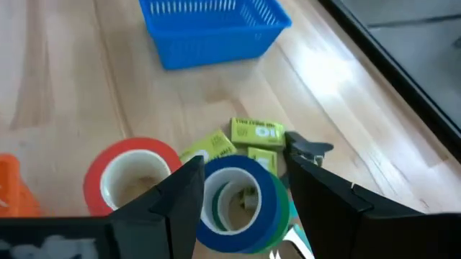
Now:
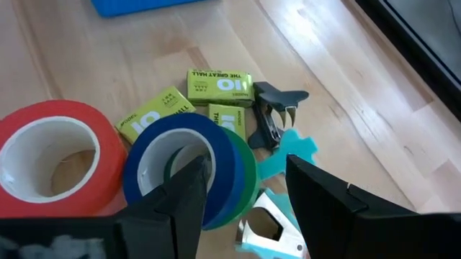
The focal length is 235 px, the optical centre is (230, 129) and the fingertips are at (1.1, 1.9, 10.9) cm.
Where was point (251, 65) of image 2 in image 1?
[282, 116]
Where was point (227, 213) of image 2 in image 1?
[263, 242]
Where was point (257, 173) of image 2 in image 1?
[290, 209]
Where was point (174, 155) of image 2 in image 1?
[220, 189]
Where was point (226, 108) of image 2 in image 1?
[262, 152]
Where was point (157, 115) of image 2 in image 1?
[206, 153]
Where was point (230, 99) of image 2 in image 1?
[265, 144]
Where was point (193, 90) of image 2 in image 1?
[236, 134]
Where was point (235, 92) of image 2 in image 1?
[270, 139]
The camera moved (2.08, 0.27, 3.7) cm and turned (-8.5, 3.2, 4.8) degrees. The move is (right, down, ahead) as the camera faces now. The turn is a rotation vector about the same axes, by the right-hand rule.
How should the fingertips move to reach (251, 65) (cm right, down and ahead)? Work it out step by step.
In image 1: (282, 116)
Lens distortion: small
With the camera's turn undone = (282, 116) rotated by (8.5, -3.2, -4.8) degrees = (267, 77)
Parallax in x = 267 - 251 = 16 px
Pixels from centre = 267 - 230 = 37 px
Depth = (focal length * move right - pixels from centre * move ahead) / parallax = (235 * 2.08 - 37 * 3.7) / 16 = (488.8 - 136.9) / 16 = 351.9 / 16 = 22.0 cm
Right of the camera = (x - centre x) * depth / focal length = (251 - 230) * 22.0 / 235 = 2.0 cm
Down from the camera = (y - centre y) * depth / focal length = (65 - 129) * 22.0 / 235 = -6.0 cm
From the fingertips = (right, down, depth) - fingertips = (2.0, -6.0, 22.0) - (1.1, 1.9, 10.9) = (0.9, -7.9, 11.1) cm
Between the fingers? no
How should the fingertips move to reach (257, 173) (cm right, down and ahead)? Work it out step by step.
In image 1: (290, 209)
Lens distortion: small
With the camera's turn undone = (290, 209) rotated by (8.5, -3.2, -4.8) degrees = (279, 167)
Parallax in x = 279 - 257 = 22 px
Pixels from centre = 279 - 230 = 49 px
Depth = (focal length * move right - pixels from centre * move ahead) / parallax = (235 * 2.08 - 49 * 3.7) / 22 = (488.8 - 181.3) / 22 = 307.5 / 22 = 14.0 cm
Right of the camera = (x - centre x) * depth / focal length = (257 - 230) * 14.0 / 235 = 1.6 cm
Down from the camera = (y - centre y) * depth / focal length = (173 - 129) * 14.0 / 235 = 2.6 cm
From the fingertips = (right, down, depth) - fingertips = (1.6, 2.6, 14.0) - (1.1, 1.9, 10.9) = (0.5, 0.7, 3.1) cm
Between the fingers? no
